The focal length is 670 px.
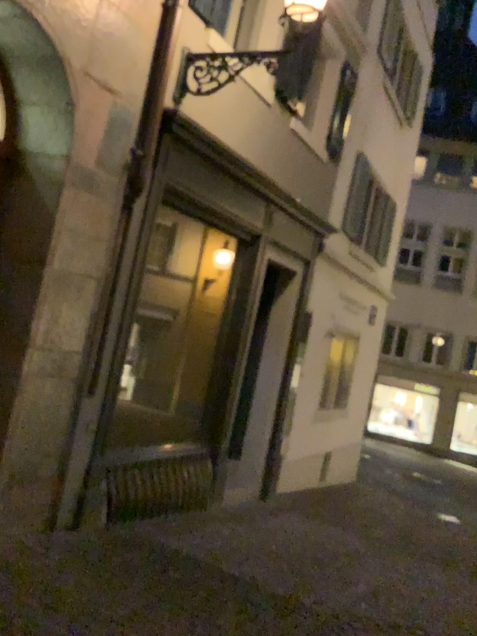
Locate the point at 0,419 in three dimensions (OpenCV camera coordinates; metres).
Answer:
(-1.50, 0.64, 4.25)

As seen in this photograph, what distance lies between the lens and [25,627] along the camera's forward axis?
3095mm

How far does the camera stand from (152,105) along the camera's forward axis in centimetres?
483

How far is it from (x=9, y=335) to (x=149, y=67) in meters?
2.14

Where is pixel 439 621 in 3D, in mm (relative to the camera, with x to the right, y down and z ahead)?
(1393, 2102, 4774)

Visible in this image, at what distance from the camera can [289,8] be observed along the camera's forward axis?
4732 mm

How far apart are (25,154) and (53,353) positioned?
1.33m

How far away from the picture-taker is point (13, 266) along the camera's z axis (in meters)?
4.33

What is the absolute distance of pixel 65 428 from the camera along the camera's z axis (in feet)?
15.4

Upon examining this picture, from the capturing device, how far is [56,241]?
14.1 feet

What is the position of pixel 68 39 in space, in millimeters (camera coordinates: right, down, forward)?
(-1053, -1727, 4058)

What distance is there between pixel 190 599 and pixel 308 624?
2.53ft

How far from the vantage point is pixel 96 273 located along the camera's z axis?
4.71 metres

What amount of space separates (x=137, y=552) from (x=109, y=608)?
3.49 ft

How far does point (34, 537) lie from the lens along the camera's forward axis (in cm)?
429

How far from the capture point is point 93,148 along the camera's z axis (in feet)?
14.6
